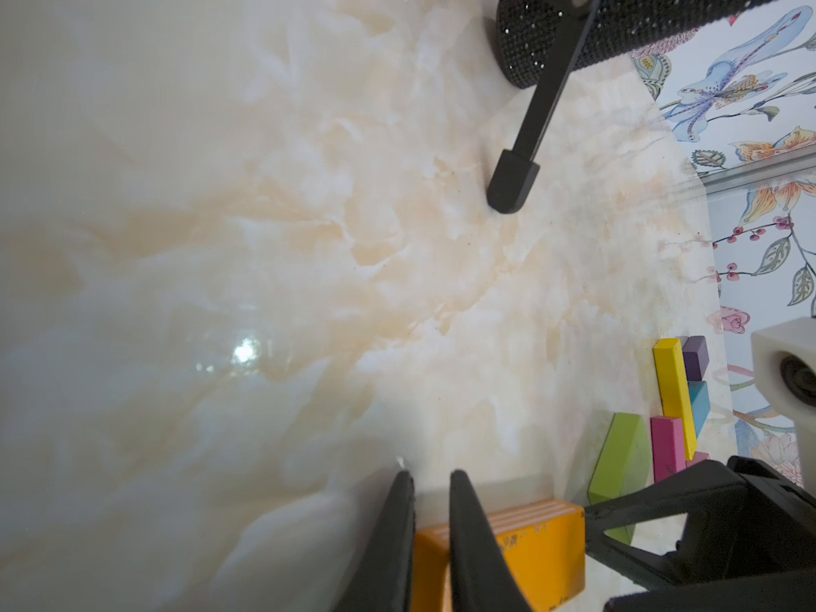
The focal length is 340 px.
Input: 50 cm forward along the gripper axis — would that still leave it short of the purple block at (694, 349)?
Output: no
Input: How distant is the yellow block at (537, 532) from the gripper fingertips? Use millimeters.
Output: 48 mm from the fingertips.
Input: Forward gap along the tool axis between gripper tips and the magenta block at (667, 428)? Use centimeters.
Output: It's 12.7 cm.
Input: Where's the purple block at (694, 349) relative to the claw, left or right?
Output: Right.
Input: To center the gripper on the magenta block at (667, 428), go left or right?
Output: Going by the photo, right.
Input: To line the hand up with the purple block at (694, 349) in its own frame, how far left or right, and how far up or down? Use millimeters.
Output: The sideways and vertical offset from the gripper's axis to the purple block at (694, 349) is 272 mm to the right and 117 mm down.
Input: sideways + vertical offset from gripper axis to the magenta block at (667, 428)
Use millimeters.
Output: It's 176 mm to the right and 110 mm down in the gripper's frame.
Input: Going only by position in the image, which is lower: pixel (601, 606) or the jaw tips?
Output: In the image, pixel (601, 606) appears lower than the jaw tips.
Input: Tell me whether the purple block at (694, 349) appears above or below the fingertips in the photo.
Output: In the photo, the purple block at (694, 349) is above the fingertips.
